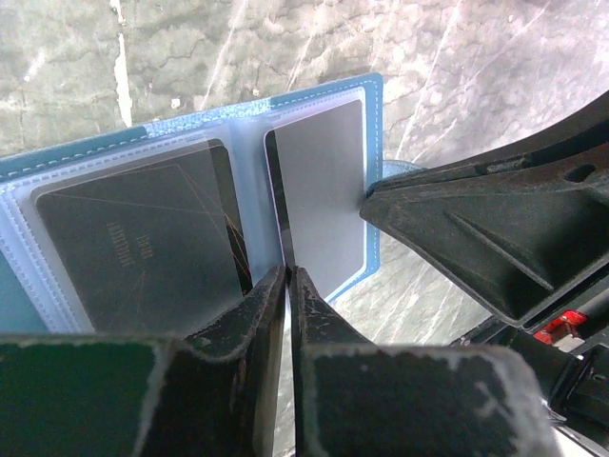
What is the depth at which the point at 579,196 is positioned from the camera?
128mm

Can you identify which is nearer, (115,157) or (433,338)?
(115,157)

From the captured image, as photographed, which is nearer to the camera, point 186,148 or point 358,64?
point 186,148

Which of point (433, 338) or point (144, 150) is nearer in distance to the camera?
point (144, 150)

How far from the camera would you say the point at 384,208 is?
0.162 meters

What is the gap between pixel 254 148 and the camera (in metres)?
0.132

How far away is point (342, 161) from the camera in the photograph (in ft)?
0.524

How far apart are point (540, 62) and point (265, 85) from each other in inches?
8.71

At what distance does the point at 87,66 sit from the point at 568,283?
0.555 feet

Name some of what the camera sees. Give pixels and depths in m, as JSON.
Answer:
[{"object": "grey credit card", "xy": [319, 189], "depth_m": 0.155}, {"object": "dark credit card", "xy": [132, 247], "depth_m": 0.120}]

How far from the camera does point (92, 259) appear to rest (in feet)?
0.373

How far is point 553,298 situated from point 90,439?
0.514ft

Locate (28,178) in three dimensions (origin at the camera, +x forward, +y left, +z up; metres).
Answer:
(0.097, 0.072, 0.014)

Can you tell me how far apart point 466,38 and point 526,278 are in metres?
0.127

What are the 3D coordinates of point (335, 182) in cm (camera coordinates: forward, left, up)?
(16.1, -1.4, 2.1)

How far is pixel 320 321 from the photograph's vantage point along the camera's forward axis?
9.3cm

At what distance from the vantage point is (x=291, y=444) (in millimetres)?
227

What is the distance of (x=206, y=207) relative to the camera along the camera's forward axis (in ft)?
0.425
